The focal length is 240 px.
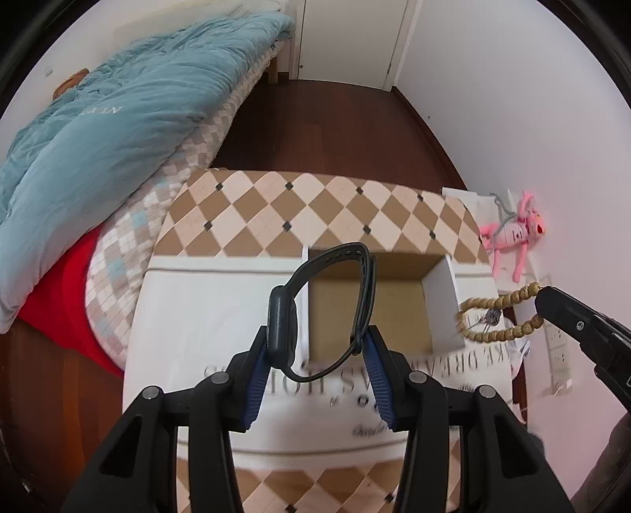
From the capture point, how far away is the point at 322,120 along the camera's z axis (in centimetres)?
131.3

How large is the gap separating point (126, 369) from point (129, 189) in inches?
10.86

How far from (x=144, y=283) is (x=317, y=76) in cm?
220.8

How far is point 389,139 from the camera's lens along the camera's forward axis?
1304mm

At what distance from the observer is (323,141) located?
1.199 metres

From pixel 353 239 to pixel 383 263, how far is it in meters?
0.076

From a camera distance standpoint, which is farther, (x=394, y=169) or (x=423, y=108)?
(x=423, y=108)

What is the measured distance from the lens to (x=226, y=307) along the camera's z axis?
28.7 centimetres

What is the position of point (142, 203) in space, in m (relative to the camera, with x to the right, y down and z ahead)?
(-0.291, -0.108, 0.318)

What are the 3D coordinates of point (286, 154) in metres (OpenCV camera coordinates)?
(-0.154, -0.569, 1.114)

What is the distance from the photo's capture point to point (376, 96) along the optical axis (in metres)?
1.654

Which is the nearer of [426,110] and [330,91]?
[426,110]

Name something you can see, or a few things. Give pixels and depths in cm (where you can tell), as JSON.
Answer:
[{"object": "black watch", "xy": [324, 307], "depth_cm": 29.9}, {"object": "bead bracelet", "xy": [497, 314]}]

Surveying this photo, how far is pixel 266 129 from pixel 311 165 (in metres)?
0.420

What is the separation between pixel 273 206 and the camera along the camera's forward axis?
368mm

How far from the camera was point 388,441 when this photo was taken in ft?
0.749

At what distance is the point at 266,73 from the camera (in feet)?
5.123

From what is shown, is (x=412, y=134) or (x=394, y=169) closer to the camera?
(x=394, y=169)
